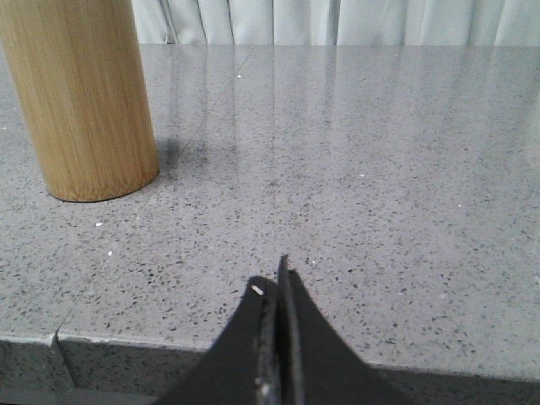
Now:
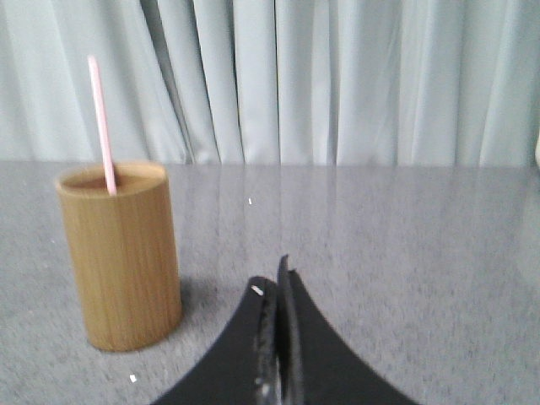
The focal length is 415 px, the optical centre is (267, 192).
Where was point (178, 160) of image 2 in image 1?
[159, 40]
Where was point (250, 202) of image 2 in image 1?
[239, 75]
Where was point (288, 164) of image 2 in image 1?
[283, 44]
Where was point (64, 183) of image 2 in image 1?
out of view
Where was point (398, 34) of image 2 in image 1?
out of view
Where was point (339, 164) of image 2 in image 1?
[340, 42]
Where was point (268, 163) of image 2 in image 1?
[260, 43]
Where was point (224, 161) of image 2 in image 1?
[210, 41]
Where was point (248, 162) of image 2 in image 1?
[238, 42]
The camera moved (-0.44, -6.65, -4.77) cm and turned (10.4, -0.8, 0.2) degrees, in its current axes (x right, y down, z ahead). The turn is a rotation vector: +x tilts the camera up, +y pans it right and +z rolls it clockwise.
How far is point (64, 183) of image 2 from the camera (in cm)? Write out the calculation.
Same point in image 1: out of view, so can't triangulate
Estimated depth ≈ 31.8 cm
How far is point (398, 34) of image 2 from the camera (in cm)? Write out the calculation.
Same point in image 1: out of view, so can't triangulate
Estimated depth ≈ 71.2 cm
